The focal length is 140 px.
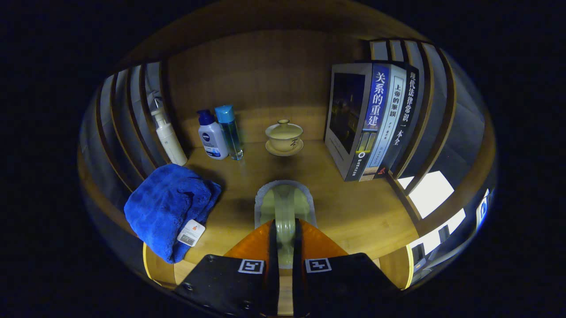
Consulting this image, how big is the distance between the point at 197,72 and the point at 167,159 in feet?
0.95

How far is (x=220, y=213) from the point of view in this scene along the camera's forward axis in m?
0.22

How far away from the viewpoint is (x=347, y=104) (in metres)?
0.23

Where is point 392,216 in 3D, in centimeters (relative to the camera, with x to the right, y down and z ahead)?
(19.2, 10.8, 19.4)

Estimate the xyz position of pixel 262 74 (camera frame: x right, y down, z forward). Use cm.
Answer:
(-5.8, -24.8, 27.9)

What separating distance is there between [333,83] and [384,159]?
0.22 meters

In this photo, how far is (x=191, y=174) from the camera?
19.1 centimetres

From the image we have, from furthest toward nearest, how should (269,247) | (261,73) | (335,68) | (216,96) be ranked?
(216,96) → (261,73) → (335,68) → (269,247)

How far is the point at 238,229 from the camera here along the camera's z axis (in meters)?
0.20

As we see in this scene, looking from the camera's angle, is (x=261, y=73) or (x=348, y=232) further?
(x=261, y=73)

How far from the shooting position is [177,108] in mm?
308

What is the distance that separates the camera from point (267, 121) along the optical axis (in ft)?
1.23

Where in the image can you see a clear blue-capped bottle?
[230, 132]

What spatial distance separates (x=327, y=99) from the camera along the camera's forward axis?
1.090ft

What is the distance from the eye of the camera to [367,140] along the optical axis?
0.679 feet

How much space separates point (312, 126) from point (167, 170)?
37.5 cm

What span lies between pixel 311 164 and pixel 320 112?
170mm

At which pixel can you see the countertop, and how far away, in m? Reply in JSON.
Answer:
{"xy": [353, 212], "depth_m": 0.216}

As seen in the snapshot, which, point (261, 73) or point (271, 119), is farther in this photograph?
point (271, 119)
